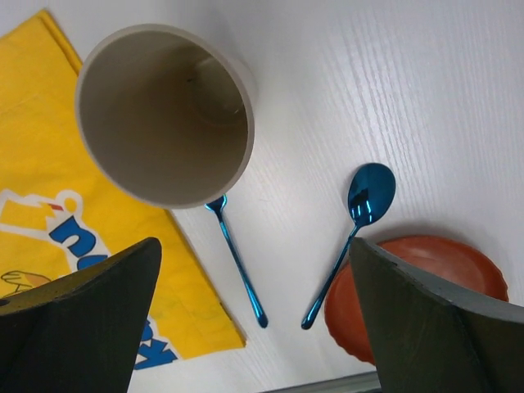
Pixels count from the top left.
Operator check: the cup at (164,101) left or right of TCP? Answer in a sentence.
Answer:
The cup at (164,101) is positioned to the gripper's left.
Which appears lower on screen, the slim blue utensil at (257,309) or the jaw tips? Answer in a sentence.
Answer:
The slim blue utensil at (257,309) is lower in the photo.
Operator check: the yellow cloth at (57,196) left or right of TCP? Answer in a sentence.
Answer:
The yellow cloth at (57,196) is positioned to the gripper's left.
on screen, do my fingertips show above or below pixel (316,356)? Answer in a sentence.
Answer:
The fingertips appear above pixel (316,356) in the image.
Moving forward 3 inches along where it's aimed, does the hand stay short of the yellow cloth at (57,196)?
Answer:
yes
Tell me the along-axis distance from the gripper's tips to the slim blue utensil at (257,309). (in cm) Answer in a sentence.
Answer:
The remaining forward travel before the fingers are even with the slim blue utensil at (257,309) is 5.6 centimetres.
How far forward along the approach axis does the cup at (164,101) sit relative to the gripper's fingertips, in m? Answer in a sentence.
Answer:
The approach-axis offset between the TCP and the cup at (164,101) is 0.118 metres.
